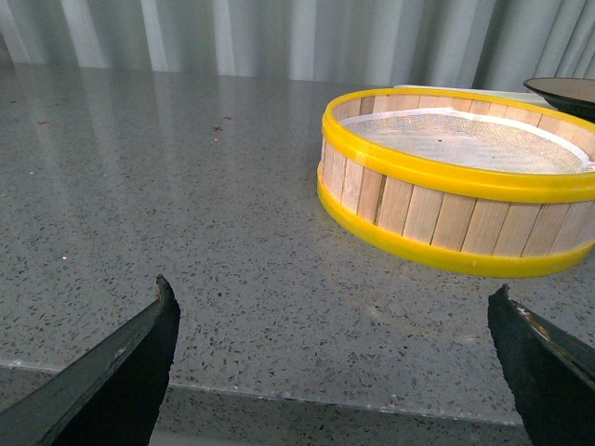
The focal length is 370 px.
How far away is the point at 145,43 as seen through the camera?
2.431 feet

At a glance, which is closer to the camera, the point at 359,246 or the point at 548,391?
the point at 548,391

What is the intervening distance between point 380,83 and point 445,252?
0.598 metres

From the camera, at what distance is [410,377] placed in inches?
6.51

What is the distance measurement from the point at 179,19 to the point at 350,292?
717 millimetres

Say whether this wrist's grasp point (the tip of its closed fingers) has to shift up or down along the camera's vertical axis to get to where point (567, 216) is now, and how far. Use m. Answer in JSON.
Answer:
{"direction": "up", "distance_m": 0.028}

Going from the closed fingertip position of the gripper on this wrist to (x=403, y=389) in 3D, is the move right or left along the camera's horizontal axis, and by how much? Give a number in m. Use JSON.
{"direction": "right", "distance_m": 0.038}

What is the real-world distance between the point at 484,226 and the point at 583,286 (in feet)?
0.256

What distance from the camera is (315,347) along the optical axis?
0.178 m

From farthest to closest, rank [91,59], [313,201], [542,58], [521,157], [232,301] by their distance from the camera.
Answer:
[91,59] → [542,58] → [521,157] → [313,201] → [232,301]

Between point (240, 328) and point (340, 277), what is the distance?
0.069 metres

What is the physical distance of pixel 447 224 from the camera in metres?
0.219

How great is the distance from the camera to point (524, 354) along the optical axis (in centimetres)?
8.5

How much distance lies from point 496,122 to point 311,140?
19.5 cm

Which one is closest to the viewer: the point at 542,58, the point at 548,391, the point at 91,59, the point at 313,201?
the point at 548,391

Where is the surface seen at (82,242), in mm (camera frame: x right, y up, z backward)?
(-141, -10, -242)

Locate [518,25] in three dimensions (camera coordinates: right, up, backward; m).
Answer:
(0.397, 0.364, -0.660)

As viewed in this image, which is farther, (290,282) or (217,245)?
(217,245)

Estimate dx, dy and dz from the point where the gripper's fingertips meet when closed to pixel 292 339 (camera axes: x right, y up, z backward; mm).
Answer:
(-11, -33, -80)

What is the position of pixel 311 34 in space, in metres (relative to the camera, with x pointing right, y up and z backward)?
(0.028, 0.368, -0.700)

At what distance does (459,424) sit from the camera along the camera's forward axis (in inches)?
5.96

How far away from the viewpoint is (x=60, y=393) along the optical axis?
64 millimetres

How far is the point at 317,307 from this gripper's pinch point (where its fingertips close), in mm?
101

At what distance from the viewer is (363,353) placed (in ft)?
0.578

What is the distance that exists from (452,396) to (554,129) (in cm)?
28.7

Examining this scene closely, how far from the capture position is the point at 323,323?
191 mm
